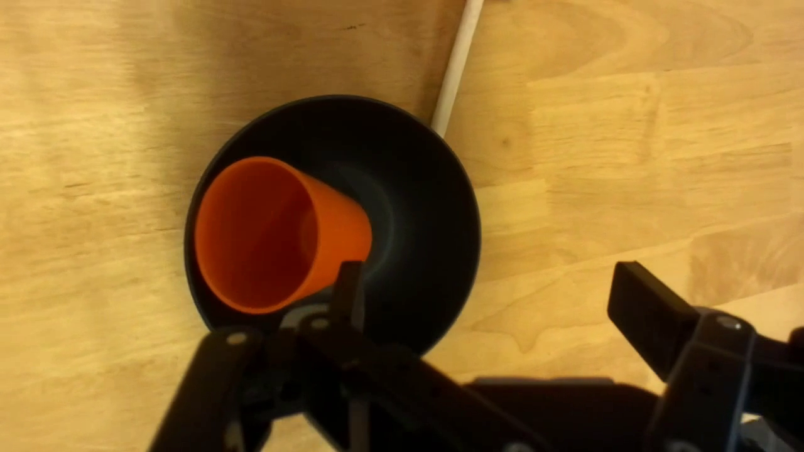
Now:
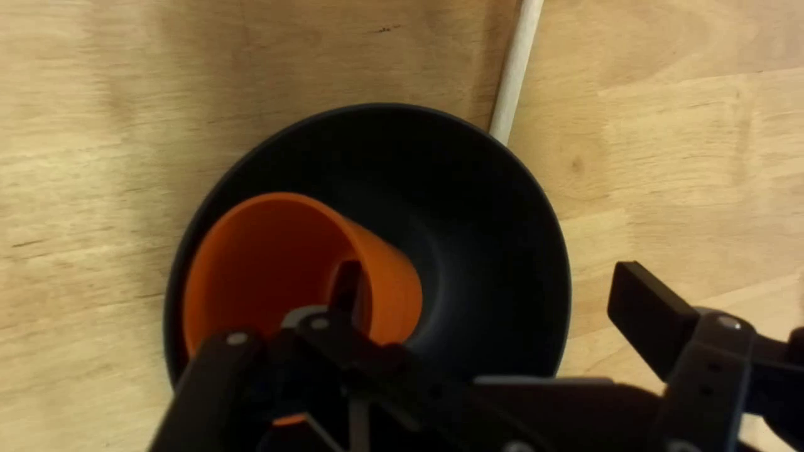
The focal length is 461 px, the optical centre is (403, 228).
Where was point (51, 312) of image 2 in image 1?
[93, 237]
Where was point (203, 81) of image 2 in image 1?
[207, 65]
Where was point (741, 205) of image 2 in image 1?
[644, 180]
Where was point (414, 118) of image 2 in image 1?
[365, 105]
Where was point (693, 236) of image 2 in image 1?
[601, 204]
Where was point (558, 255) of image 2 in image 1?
[471, 211]
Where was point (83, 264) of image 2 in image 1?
[116, 202]
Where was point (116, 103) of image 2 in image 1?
[140, 80]
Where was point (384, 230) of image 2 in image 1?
[347, 187]
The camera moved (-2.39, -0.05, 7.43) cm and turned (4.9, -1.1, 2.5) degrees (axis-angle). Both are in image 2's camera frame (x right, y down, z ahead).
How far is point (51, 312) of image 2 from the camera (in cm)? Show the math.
In image 1: (93, 237)
Lens distortion: small
Without the rotation = (93, 237) rotated by (-4.9, 1.1, -2.5) degrees = (105, 290)
Shift in x = 105 - 51 = 54 px
Pixels from centre = 105 - 403 = -298 px
Depth = (focal length * move right - pixels from centre * move ahead) / shift = (461 * (-2.39) - (-298) * 7.43) / 54 = (-1101.79 - (-2214.14)) / 54 = 1112.35 / 54 = 20.6 cm
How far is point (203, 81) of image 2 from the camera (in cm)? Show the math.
In image 1: (207, 65)
Lens distortion: small
Without the rotation = (207, 65) rotated by (-4.9, 1.1, -2.5) degrees = (216, 117)
Shift in y = 117 - 81 = 36 px
Pixels from centre = 117 - 228 = -111 px
Depth = (focal length * move down - pixels from centre * move ahead) / shift = (461 * (-0.05) - (-111) * 7.43) / 36 = (-23.05 - (-824.73)) / 36 = 801.68 / 36 = 22.3 cm
